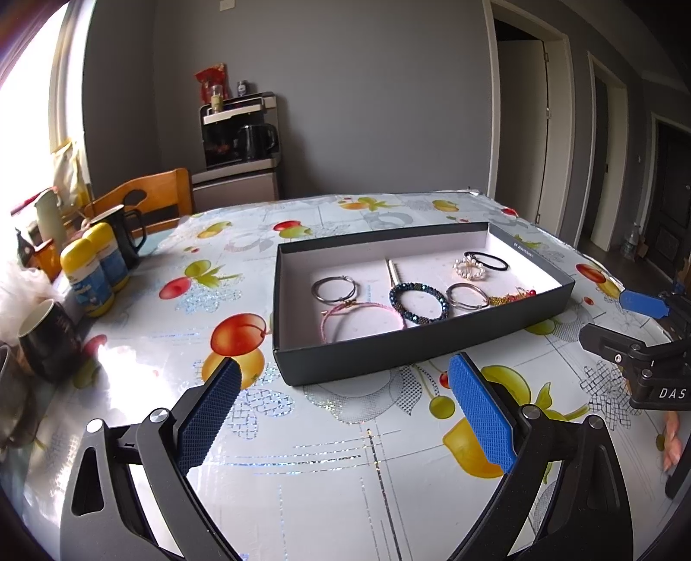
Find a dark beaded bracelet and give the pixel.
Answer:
(418,302)

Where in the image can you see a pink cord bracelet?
(346, 317)

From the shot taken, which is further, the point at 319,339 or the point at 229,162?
the point at 229,162

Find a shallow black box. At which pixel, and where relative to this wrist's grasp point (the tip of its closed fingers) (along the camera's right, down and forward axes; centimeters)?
[389,352], offset (3.1, 1.3, 5.2)

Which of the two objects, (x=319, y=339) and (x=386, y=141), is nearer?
(x=319, y=339)

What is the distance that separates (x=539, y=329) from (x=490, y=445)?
205 mm

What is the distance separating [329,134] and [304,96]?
26.1 centimetres

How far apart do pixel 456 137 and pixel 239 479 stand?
171.5 centimetres

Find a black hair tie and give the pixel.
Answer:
(487,260)

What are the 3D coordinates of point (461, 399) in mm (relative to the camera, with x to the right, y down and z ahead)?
(48, 48, 97)

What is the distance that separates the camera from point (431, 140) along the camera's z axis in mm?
1316

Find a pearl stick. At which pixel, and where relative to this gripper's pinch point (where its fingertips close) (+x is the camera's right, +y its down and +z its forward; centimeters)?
(393, 272), offset (5.5, -4.9, 17.2)

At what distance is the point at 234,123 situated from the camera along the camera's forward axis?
1058 millimetres

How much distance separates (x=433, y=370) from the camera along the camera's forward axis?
0.191 metres

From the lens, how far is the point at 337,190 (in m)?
1.419

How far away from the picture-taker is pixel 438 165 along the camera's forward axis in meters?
1.400

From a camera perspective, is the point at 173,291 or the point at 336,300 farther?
the point at 173,291

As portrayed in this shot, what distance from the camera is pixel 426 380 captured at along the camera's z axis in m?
0.184

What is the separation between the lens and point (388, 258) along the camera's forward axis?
336mm

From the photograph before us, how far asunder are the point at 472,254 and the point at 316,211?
322mm

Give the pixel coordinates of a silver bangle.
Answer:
(334,288)

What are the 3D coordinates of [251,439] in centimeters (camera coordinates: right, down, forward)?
(-6.3, 10.3, 14.9)

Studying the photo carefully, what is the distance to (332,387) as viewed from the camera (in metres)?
0.185
